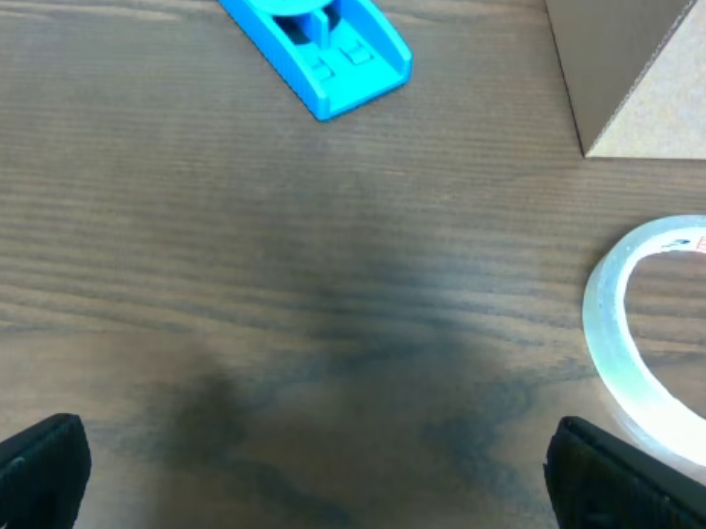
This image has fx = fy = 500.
What's farther from the viewpoint: the spot at (64,116) or the spot at (404,512)? Answer in a sentence. Answer: The spot at (64,116) is the farther one.
What's farther from the viewpoint: the spot at (377,238) or the spot at (156,430)? Answer in a sentence. Answer: The spot at (377,238) is the farther one.
What's farther from the viewpoint: the spot at (525,352) or the spot at (237,113)? Answer in a sentence. Answer: The spot at (237,113) is the farther one.
Give me the depth of the spot at (174,223). Answer in a sentence. Answer: I'd say 20.4 cm.
How far would I have to move to get from the spot at (64,116) to the spot at (174,223) in a straight line? Tell me briefly. Answer: Around 8.8 cm.
